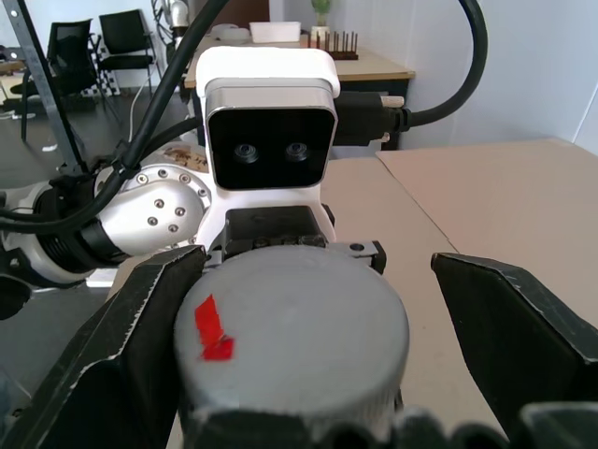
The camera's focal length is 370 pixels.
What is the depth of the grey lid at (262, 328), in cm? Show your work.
Actual span ≈ 4.6 cm
Edges: (176, 322), (408, 339)
Apparent span = sqrt((408 - 176)^2 + (339 - 322)^2) = 233 px
Depth = focal length * actual span / apparent span = 370 * 4.6 / 233 = 7.3 cm
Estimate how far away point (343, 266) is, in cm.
8.8
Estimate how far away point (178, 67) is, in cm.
13.1
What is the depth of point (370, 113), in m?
0.140
